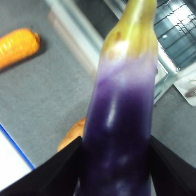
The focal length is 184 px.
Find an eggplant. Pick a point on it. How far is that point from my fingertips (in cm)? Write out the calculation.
Where the fingertips would meet: at (115, 141), depth ~ 12.3 cm
Eggplant: at (120, 102), depth ~ 9.0 cm
Forward = object depth - fingertip depth = 9.0 - 12.3 = -3.3 cm
Right of the fingertips ~ 0.3 cm
Down from the fingertips ~ -2.7 cm
Straight-line distance = sqrt(forward**2 + right**2 + down**2) = sqrt((-3.3)**2 + 0.3**2 + (-2.7)**2) = 4.3 cm
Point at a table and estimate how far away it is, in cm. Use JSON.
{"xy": [41, 93], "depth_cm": 35.0}
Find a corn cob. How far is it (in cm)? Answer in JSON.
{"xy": [8, 48], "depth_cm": 31.8}
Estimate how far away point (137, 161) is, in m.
0.090
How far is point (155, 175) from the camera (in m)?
0.098
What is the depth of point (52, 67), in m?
0.364
